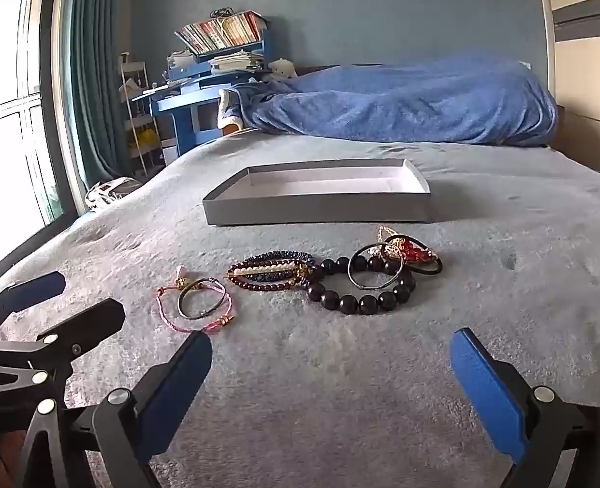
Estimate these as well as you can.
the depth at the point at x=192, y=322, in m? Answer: 0.221 m
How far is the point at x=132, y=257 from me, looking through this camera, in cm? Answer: 34.1 cm
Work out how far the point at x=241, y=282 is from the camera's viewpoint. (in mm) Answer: 265 mm
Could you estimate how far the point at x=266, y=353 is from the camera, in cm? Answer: 18.4 cm
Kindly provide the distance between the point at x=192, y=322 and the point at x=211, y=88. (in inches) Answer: 64.9 in
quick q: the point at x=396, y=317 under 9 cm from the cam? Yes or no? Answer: no
